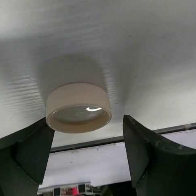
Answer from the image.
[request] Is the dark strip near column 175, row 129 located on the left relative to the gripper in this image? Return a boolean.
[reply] False
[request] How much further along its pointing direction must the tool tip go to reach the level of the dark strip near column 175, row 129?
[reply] 24 mm
